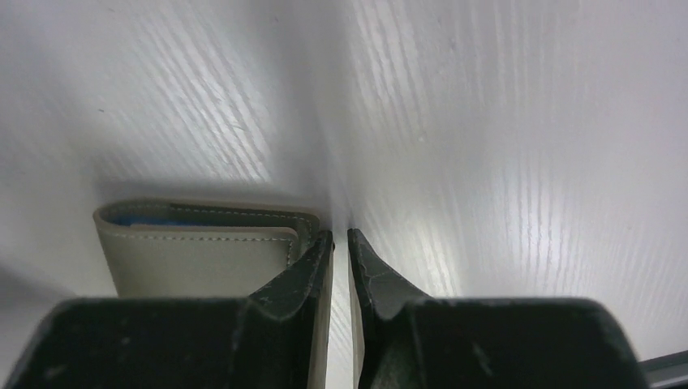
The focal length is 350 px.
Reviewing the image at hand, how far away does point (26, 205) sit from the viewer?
12.9 centimetres

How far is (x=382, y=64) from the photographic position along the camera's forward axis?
0.113 m

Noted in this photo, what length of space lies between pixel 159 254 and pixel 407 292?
0.097 meters

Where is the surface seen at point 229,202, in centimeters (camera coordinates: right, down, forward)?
(-4.4, 0.2, 13.7)

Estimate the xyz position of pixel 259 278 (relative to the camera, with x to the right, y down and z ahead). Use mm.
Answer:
(-33, 33, 141)

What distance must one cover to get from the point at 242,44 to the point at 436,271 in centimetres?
12.9

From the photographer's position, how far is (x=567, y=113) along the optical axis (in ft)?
0.423

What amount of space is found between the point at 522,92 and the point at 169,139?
0.124m

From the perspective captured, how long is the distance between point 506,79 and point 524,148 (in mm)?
31

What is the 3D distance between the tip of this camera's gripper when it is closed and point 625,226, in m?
0.137

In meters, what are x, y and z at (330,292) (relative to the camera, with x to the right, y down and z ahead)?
(-0.005, 0.045, 0.165)

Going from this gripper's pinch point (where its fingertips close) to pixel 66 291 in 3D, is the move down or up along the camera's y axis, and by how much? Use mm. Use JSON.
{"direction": "down", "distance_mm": 26}

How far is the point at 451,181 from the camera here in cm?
14.1

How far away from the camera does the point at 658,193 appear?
0.155 meters

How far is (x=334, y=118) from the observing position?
12.2 centimetres

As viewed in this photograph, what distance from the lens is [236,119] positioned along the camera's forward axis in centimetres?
11.9

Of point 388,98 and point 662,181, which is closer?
point 388,98

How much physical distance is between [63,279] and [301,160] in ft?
0.390

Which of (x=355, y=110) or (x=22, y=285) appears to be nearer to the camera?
(x=355, y=110)

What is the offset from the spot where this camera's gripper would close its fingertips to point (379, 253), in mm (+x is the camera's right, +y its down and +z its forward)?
(18, 9, 10)

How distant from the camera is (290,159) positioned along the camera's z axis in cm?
12.9

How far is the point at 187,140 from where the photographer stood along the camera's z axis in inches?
4.78

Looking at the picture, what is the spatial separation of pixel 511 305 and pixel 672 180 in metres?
0.175

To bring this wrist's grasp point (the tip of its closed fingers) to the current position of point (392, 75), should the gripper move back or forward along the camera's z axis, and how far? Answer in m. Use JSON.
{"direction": "back", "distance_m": 0.034}

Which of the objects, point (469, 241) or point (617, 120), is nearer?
point (617, 120)
